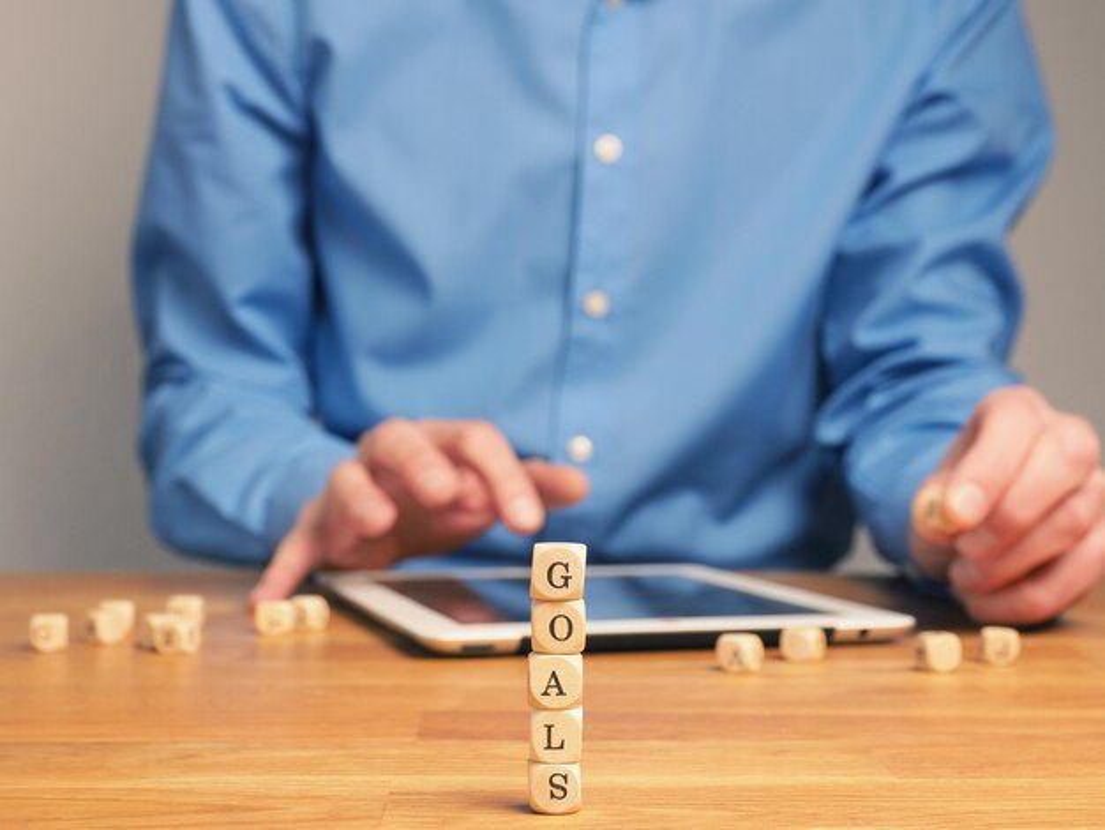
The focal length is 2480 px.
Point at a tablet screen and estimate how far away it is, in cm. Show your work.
Pixel: (597, 597)
Opposite edges: (378, 580), (823, 611)
Size in the image = sqrt((823 - 378)**2 + (611 - 580)**2) = 446 px
Real size ~ 20.3 cm
Distance = focal length * real size / size in the image = 2480 * 20.3 / 446 = 112.9 cm
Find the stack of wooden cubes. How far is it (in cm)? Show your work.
Pixel: (555, 677)
Opposite edges: (555, 811), (558, 543)
Size in the image = sqrt((558 - 555)**2 + (811 - 543)**2) = 268 px
Real size ~ 8.5 cm
Distance = focal length * real size / size in the image = 2480 * 8.5 / 268 = 78.7 cm
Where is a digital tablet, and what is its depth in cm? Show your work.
Pixel: (608, 608)
Opposite edges: (316, 576), (909, 618)
Size in the image = sqrt((909 - 316)**2 + (618 - 576)**2) = 594 px
Real size ~ 26.3 cm
Distance = focal length * real size / size in the image = 2480 * 26.3 / 594 = 109.8 cm
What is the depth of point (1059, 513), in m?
1.13
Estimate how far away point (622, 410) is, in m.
1.47
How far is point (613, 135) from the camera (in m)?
1.48
